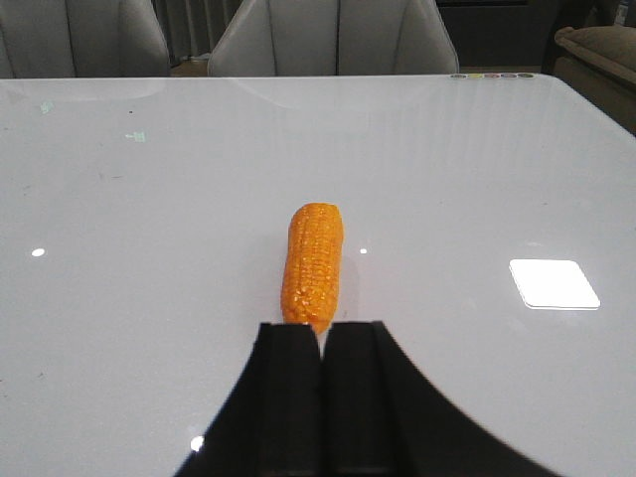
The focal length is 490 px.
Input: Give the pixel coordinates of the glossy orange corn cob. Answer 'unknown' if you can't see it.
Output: x=315, y=259
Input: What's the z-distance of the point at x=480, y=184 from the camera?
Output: 51.4 centimeters
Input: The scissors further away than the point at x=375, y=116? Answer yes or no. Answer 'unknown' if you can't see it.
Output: unknown
